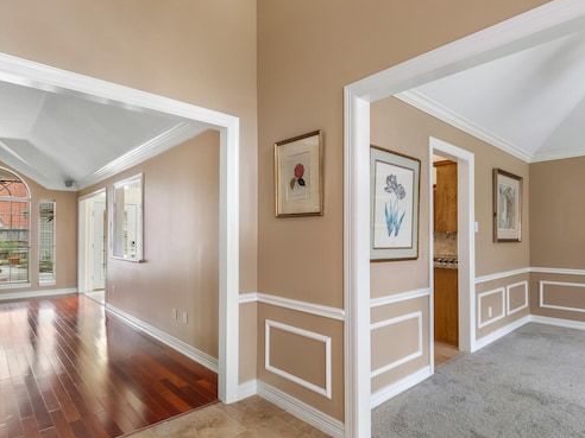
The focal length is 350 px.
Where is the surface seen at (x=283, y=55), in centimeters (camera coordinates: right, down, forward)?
(-6, -125, 270)

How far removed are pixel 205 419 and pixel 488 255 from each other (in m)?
3.53

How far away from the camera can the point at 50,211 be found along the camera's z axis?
26.0 ft

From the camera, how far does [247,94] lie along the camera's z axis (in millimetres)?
2888

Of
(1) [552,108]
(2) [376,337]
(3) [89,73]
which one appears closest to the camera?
(3) [89,73]

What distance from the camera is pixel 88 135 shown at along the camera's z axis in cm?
511

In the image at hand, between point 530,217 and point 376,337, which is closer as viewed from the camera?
point 376,337

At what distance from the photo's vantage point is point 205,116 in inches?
103

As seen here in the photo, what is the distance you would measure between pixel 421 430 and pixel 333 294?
1.09 m

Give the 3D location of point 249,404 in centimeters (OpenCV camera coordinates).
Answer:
(-33, 142, 264)

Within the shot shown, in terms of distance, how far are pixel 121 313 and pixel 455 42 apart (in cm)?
557

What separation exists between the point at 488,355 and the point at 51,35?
14.9 ft

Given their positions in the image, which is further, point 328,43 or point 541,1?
point 328,43

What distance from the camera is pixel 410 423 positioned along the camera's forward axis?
7.72 feet

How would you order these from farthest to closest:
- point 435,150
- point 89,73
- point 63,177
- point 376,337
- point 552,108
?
point 63,177
point 552,108
point 435,150
point 376,337
point 89,73

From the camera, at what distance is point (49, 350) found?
3953 millimetres

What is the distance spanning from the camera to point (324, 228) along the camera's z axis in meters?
2.33

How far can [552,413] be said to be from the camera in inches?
96.3

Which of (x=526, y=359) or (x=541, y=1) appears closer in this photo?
(x=541, y=1)

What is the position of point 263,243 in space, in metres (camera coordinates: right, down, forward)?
(-0.23, 0.20, 2.81)

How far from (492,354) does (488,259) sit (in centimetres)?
108

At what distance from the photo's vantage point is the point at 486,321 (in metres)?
4.03

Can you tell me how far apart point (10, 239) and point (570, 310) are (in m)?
10.2
